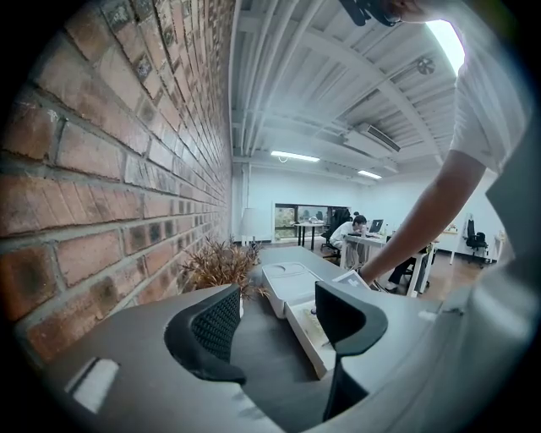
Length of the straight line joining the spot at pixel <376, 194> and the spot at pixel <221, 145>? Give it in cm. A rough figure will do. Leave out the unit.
583
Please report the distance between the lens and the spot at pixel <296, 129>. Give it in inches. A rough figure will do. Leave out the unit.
86
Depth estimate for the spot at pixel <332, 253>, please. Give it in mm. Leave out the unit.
3282
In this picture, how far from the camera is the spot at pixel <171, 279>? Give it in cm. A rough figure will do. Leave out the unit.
28
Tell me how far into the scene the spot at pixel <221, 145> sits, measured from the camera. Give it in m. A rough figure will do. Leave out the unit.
1.19
